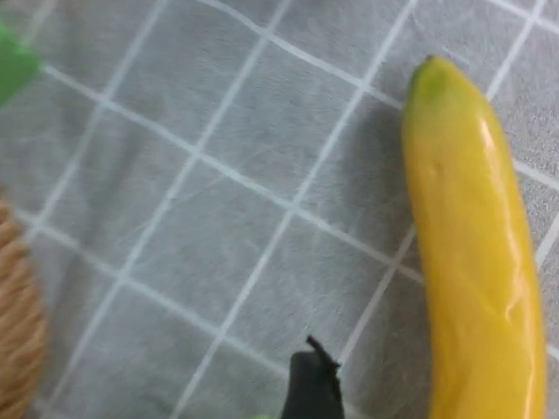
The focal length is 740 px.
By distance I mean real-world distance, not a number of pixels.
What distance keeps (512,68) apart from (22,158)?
17.2cm

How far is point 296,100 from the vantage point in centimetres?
25.6

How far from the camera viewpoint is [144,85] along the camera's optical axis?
0.258 meters

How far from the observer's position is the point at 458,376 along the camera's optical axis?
205 mm

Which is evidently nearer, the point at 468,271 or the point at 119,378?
the point at 468,271

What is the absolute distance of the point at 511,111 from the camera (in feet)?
0.830

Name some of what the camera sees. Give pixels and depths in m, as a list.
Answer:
- banana (477,287): 0.209 m

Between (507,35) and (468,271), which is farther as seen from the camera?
(507,35)

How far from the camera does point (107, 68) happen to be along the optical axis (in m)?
0.260

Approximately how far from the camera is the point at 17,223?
25.0cm

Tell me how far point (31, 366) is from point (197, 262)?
0.062 m

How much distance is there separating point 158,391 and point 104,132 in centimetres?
9.1

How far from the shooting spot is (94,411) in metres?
0.238

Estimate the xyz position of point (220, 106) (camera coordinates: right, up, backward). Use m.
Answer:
(-0.020, 0.036, -0.256)

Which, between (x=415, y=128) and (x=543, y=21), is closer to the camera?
(x=415, y=128)

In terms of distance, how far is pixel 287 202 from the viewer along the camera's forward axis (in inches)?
9.83

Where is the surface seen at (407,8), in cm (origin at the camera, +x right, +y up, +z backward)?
(4.4, 7.0, -26.0)

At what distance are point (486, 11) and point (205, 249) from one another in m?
0.126
